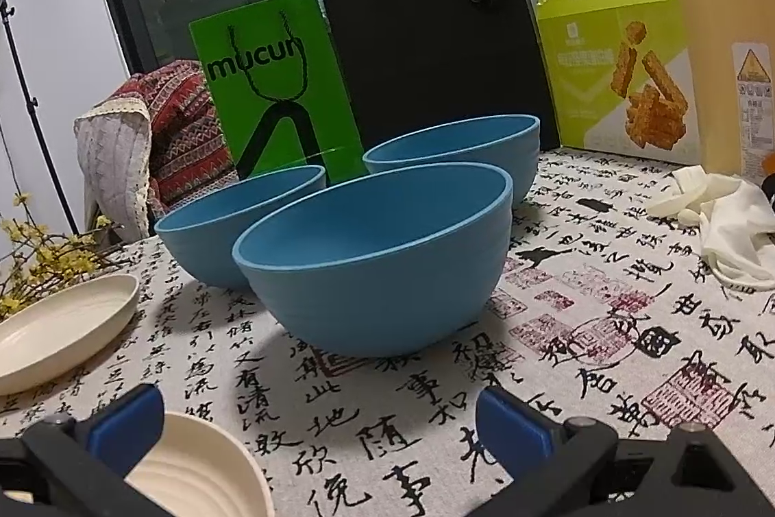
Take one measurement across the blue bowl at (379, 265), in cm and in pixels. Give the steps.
Physical size ~ 12.2 cm
Edges: (255, 292), (509, 239)
Size in the image = sqrt((509 - 255)**2 + (292 - 239)**2) = 259 px
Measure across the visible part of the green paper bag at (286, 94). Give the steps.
Physical size ~ 17.0 cm
Edges: (219, 115), (342, 78)
Size in the image = sqrt((342 - 219)**2 + (115 - 78)**2) = 128 px
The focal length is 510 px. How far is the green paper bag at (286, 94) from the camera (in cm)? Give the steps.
Distance from the camera = focal length * physical size / size in the image = 510 * 17.0 / 128 = 67.7 cm
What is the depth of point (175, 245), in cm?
38.6
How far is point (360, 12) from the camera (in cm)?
59.6
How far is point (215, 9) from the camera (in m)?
1.95
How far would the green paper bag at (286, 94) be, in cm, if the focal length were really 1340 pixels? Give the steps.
Distance from the camera = focal length * physical size / size in the image = 1340 * 17.0 / 128 = 178.0 cm
